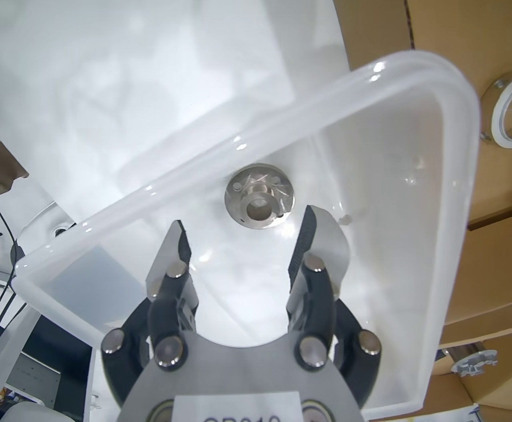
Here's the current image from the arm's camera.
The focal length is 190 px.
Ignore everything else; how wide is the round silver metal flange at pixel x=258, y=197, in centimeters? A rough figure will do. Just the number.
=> 6
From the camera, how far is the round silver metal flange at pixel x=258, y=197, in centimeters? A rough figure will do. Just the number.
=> 15
